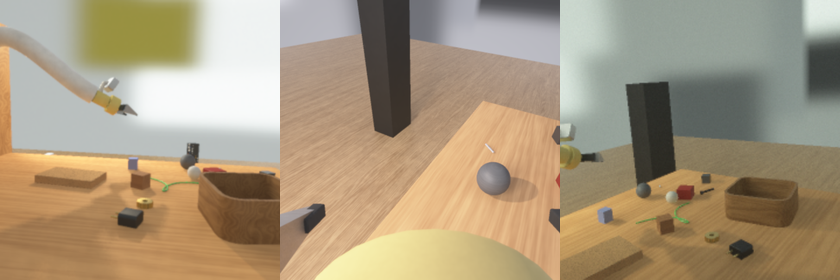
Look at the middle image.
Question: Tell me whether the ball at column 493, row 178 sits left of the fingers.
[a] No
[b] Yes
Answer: [a]

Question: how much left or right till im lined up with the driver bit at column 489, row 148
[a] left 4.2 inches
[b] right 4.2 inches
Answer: [b]

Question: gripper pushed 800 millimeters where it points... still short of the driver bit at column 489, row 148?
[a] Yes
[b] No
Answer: [b]

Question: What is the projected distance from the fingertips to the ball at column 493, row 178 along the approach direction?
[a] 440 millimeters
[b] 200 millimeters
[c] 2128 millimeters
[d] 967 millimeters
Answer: [b]

